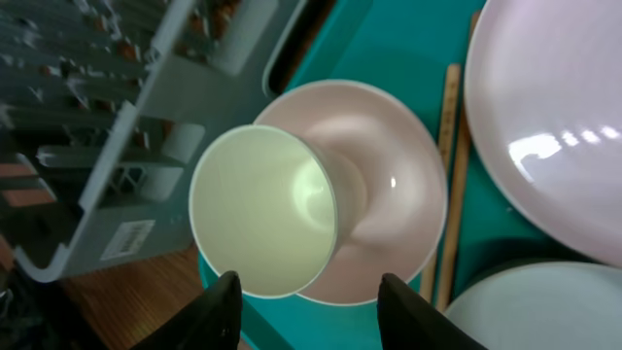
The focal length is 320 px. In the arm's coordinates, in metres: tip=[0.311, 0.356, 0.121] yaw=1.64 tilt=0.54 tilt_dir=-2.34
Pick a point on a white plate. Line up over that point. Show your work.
White plate: pixel (554, 127)
Where the gripper would land: (376, 223)
Offset right in the picture ≈ 0.092 m
Offset up in the picture ≈ 0.057 m
Picture right, in the arm's axes = (cos(yaw), sin(yaw)) = (cos(1.64), sin(1.64)) = (-0.069, 0.998)
Picture up, in the arm's axes = (-sin(yaw), cos(yaw)) = (-0.998, -0.069)
Move = offset right · picture right + offset up · picture up = 0.092 · (-0.069, 0.998) + 0.057 · (-0.998, -0.069) = (-0.063, 0.088) m
Goal = tip + move = (0.311, 0.356) + (-0.063, 0.088) = (0.248, 0.444) m
Length of the move = √((-0.063)² + 0.088²) = 0.108 m
Lined up to begin with (within 0.02 m)? 0.108 ≥ 0.02, so no
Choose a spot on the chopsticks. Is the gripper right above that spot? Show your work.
Chopsticks: pixel (458, 185)
Where the gripper would land: (376, 223)
Offset right in the picture ≈ 0.047 m
Offset up in the picture ≈ 0.026 m
Picture right, in the arm's axes = (cos(yaw), sin(yaw)) = (cos(1.64), sin(1.64)) = (-0.069, 0.998)
Picture up, in the arm's axes = (-sin(yaw), cos(yaw)) = (-0.998, -0.069)
Move = offset right · picture right + offset up · picture up = 0.047 · (-0.069, 0.998) + 0.026 · (-0.998, -0.069) = (-0.029, 0.045) m
Goal = tip + move = (0.311, 0.356) + (-0.029, 0.045) = (0.282, 0.401) m
Length of the move = √((-0.029)² + 0.045²) = 0.054 m
Lined up (within 0.02 m)? 0.054 ≥ 0.02, so no
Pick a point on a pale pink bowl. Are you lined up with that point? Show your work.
Pale pink bowl: pixel (389, 195)
Where the gripper would land: (376, 223)
Offset right in the picture ≈ 0.007 m
Offset up in the picture ≈ 0.018 m
Picture right, in the arm's axes = (cos(yaw), sin(yaw)) = (cos(1.64), sin(1.64)) = (-0.069, 0.998)
Picture up, in the arm's axes = (-sin(yaw), cos(yaw)) = (-0.998, -0.069)
Move = offset right · picture right + offset up · picture up = 0.007 · (-0.069, 0.998) + 0.018 · (-0.998, -0.069) = (-0.018, 0.006) m
Goal = tip + move = (0.311, 0.356) + (-0.018, 0.006) = (0.293, 0.362) m
Length of the move = √((-0.018)² + 0.006²) = 0.019 m
Lined up (within 0.02 m)? 0.019 < 0.02, so yes
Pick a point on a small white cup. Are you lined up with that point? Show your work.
Small white cup: pixel (260, 208)
Where the gripper would land: (376, 223)
Offset right in the picture ≈ -0.057 m
Offset up in the picture ≈ 0.012 m
Picture right, in the arm's axes = (cos(yaw), sin(yaw)) = (cos(1.64), sin(1.64)) = (-0.069, 0.998)
Picture up, in the arm's axes = (-sin(yaw), cos(yaw)) = (-0.998, -0.069)
Move = offset right · picture right + offset up · picture up = -0.057 · (-0.069, 0.998) + 0.012 · (-0.998, -0.069) = (-0.008, -0.058) m
Goal = tip + move = (0.311, 0.356) + (-0.008, -0.058) = (0.303, 0.298) m
Length of the move = √((-0.008)² + (-0.058)²) = 0.059 m
Lined up (within 0.02 m)? 0.059 ≥ 0.02, so no
